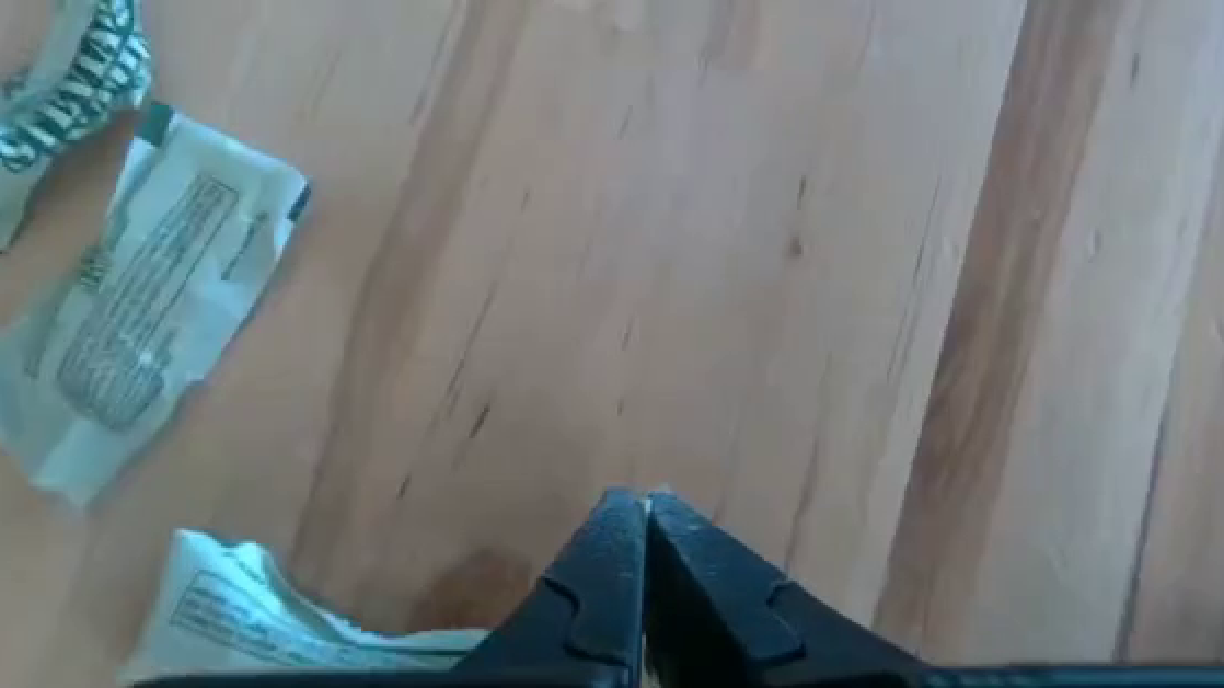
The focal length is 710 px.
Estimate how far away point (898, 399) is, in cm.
12.4
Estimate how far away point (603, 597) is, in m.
0.071
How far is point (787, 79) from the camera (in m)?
0.128
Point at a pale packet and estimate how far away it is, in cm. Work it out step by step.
Pixel: (86, 371)
Opposite edges: (20, 463), (244, 147)
Apparent size = √((244 - 20)² + (463 - 147)²) = 387 px
Physical size ≈ 5.9 cm
Depth = focal length × physical size / apparent size = 710 × 5.9 / 387 = 10.8 cm
